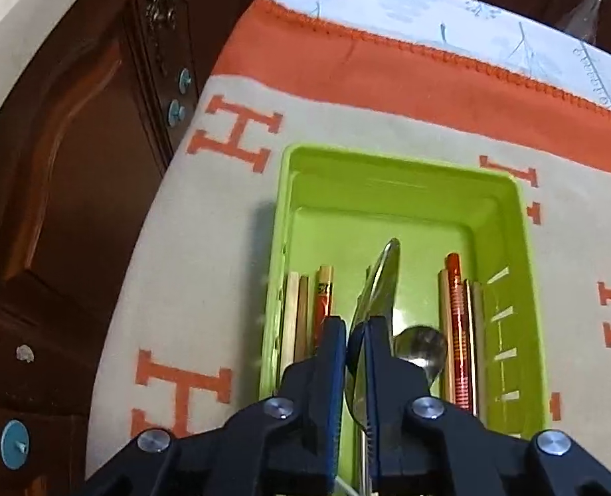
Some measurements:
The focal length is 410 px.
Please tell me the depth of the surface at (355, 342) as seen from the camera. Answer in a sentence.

The distance from the camera to the surface at (355, 342) is 0.123 m.

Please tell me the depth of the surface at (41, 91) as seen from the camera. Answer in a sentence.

The distance from the camera to the surface at (41, 91) is 0.220 m.

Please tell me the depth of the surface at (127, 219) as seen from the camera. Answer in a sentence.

The distance from the camera to the surface at (127, 219) is 0.415 m.

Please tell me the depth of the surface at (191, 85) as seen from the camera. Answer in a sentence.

The distance from the camera to the surface at (191, 85) is 0.546 m.

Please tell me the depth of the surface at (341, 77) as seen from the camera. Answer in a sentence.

The distance from the camera to the surface at (341, 77) is 0.257 m.

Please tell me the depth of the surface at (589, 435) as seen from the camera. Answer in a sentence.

The distance from the camera to the surface at (589, 435) is 0.176 m.

